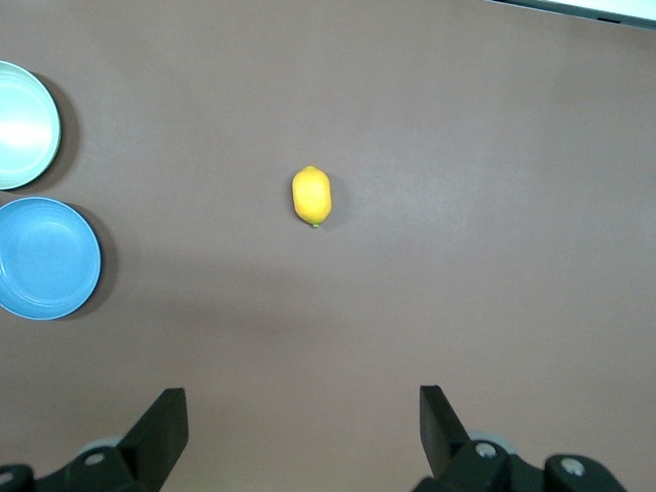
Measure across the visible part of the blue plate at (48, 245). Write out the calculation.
Physical size ≈ 19.3 cm
Opposite edges: (50, 199), (50, 319)
Size in the image = 319 - 199 = 120 px
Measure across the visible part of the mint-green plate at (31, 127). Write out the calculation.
Physical size ≈ 16.4 cm
Opposite edges: (30, 73), (30, 180)
Size in the image = 180 - 73 = 107 px
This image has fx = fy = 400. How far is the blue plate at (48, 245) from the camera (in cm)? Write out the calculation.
Distance from the camera = focal length * physical size / size in the image = 400 * 19.3 / 120 = 64.3 cm
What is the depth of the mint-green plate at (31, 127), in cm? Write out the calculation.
Distance from the camera = focal length * physical size / size in the image = 400 * 16.4 / 107 = 61.3 cm
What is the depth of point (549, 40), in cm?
61.7
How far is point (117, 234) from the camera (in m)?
0.65
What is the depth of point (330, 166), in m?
0.64
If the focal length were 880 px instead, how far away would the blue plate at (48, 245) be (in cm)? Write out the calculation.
Distance from the camera = focal length * physical size / size in the image = 880 * 19.3 / 120 = 141.5 cm
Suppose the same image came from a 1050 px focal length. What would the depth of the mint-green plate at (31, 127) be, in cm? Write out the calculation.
Distance from the camera = focal length * physical size / size in the image = 1050 * 16.4 / 107 = 160.9 cm
